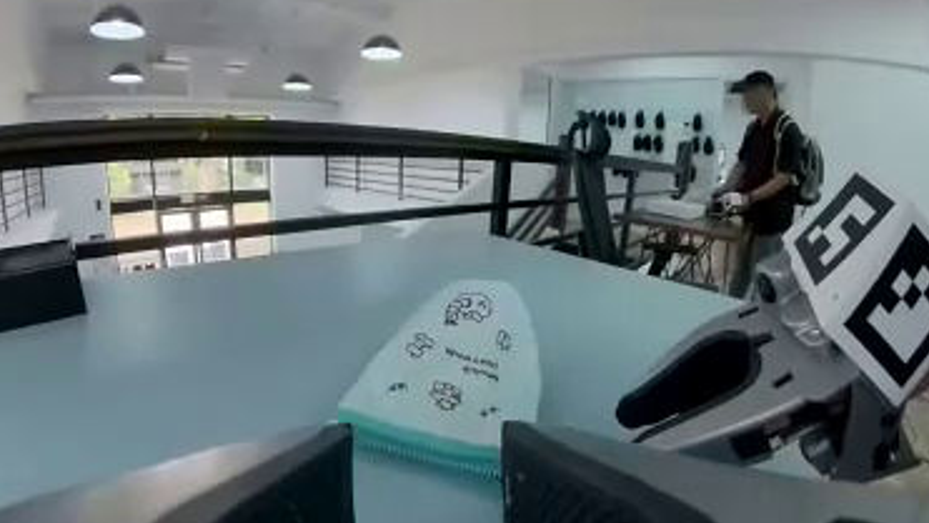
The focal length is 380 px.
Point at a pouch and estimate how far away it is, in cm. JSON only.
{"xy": [454, 364], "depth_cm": 28.0}
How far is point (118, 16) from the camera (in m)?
2.662
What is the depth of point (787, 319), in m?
0.159
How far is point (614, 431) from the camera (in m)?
0.272
